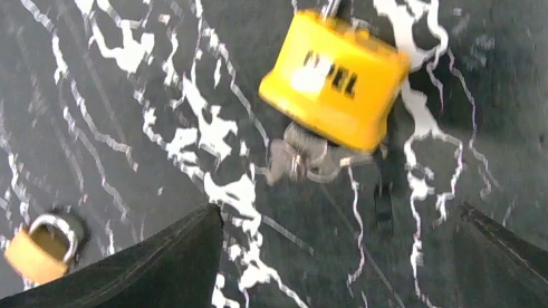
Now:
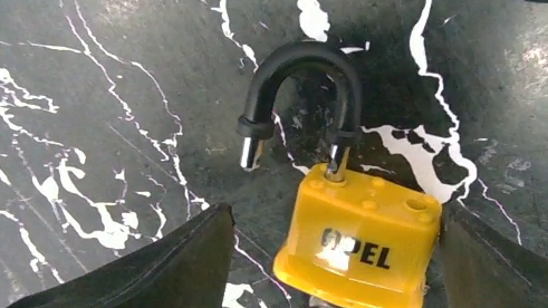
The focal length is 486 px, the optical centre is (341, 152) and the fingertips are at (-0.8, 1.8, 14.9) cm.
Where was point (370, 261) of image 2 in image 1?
[340, 85]
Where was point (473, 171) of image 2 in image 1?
[445, 40]
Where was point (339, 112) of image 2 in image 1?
out of view
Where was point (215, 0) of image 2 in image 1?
out of view
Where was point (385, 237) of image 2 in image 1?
[356, 65]
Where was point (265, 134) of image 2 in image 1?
out of view
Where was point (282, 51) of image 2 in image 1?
out of view
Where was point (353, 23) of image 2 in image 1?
out of view
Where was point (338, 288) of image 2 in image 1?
[308, 107]
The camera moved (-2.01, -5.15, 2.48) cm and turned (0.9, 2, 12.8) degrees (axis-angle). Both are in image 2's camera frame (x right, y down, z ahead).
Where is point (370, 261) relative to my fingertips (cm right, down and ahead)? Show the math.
Same point in image 1: (340, 85)
Lens distortion: small
Corrected for the turn = (340, 85) rotated by (-0.9, -2, -12.8) degrees = (309, 96)
Parallax in y = 96 - 261 = -165 px
Pixels from centre = 96 - 152 = -56 px
Depth = (focal length · move down - pixels from centre · move ahead) / parallax = (486 · (-5.15) - (-56) · 2.48) / (-165) = (-2502.9 - (-138.88)) / (-165) = -2364.02 / (-165) = 14.3 cm
Right of the camera = (x - centre x) · depth / focal length = (370 - 341) · 14.3 / 486 = 0.9 cm
Down from the camera = (y - centre y) · depth / focal length = (261 - 152) · 14.3 / 486 = 3.2 cm
From the fingertips = (right, down, depth) - fingertips = (0.9, 3.2, 14.3) - (-0.8, 1.8, 14.9) = (1.7, 1.4, -0.6) cm
If I closed now, would that point be between the fingertips? yes
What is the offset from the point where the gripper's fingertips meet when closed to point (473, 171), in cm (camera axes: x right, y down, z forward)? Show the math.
Same point in image 1: (445, 40)
Lens distortion: small
Corrected for the turn = (445, 40) rotated by (-0.9, -2, -12.8) degrees = (401, 30)
Parallax in y = 30 - 171 = -141 px
Pixels from centre = 30 - 152 = -122 px
Depth = (focal length · move down - pixels from centre · move ahead) / parallax = (486 · (-5.15) - (-122) · 2.48) / (-141) = (-2502.9 - (-302.56)) / (-141) = -2200.34 / (-141) = 15.6 cm
Right of the camera = (x - centre x) · depth / focal length = (473 - 341) · 15.6 / 486 = 4.2 cm
Down from the camera = (y - centre y) · depth / focal length = (171 - 152) · 15.6 / 486 = 0.6 cm
From the fingertips = (right, down, depth) - fingertips = (4.2, 0.6, 15.6) - (-0.8, 1.8, 14.9) = (5.0, -1.2, 0.7) cm
If I closed now, would that point be between the fingertips? no
